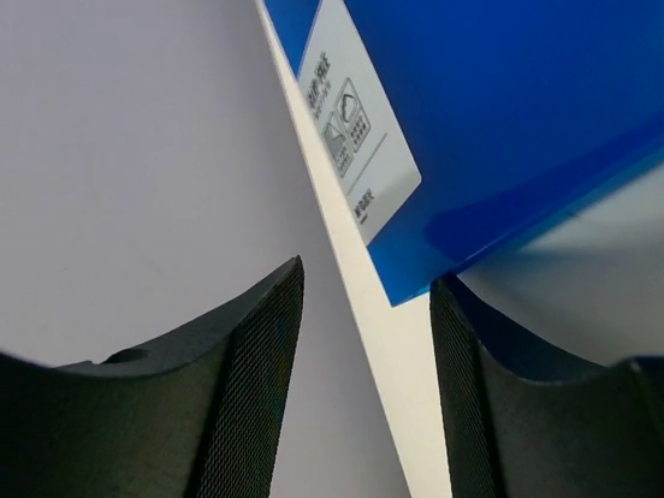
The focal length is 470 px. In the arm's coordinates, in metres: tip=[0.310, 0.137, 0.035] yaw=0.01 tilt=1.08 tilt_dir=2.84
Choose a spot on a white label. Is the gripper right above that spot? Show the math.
White label: at (356, 124)
Going straight down, the gripper lands at: (421, 248)
Error right in the image ≈ -0.041 m
Error up in the image ≈ 0.028 m
Image right, in the arm's axes = (cos(yaw), sin(yaw)) = (cos(0.01), sin(0.01)) = (1.000, 0.010)
Image up, in the arm's axes = (-sin(yaw), cos(yaw)) = (-0.010, 1.000)
Move = error right × image right + error up × image up = -0.041 × (1.000, 0.010) + 0.028 × (-0.010, 1.000) = (-0.041, 0.028) m
Target = tip + move = (0.310, 0.137) + (-0.041, 0.028) = (0.269, 0.165) m
Length of the move = √((-0.041)² + 0.028²) = 0.050 m
Lined up (within 0.02 m)? 0.050 ≥ 0.02, so no
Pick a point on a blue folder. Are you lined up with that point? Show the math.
Blue folder: at (546, 53)
Going straight down, the gripper lands at: (421, 248)
Error right in the image ≈ 0.035 m
Error up in the image ≈ 0.073 m
Image right, in the arm's axes = (cos(yaw), sin(yaw)) = (cos(0.01), sin(0.01)) = (1.000, 0.010)
Image up, in the arm's axes = (-sin(yaw), cos(yaw)) = (-0.010, 1.000)
Move = error right × image right + error up × image up = 0.035 × (1.000, 0.010) + 0.073 × (-0.010, 1.000) = (0.034, 0.073) m
Target = tip + move = (0.310, 0.137) + (0.034, 0.073) = (0.344, 0.210) m
Length of the move = √(0.034² + 0.073²) = 0.081 m
Lined up (within 0.02 m)? 0.081 ≥ 0.02, so no
